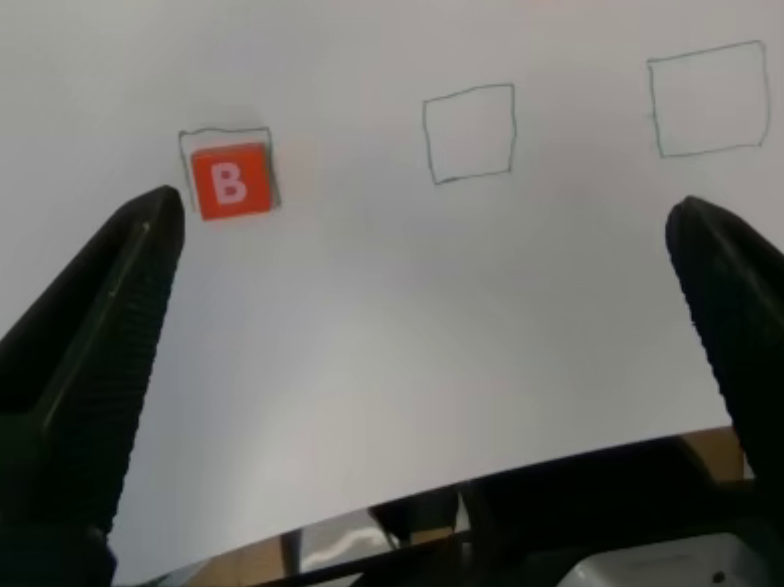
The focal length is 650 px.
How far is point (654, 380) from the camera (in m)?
0.35
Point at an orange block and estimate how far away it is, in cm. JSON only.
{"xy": [232, 169], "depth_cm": 27.7}
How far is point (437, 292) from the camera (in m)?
0.32
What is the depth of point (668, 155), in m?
0.31
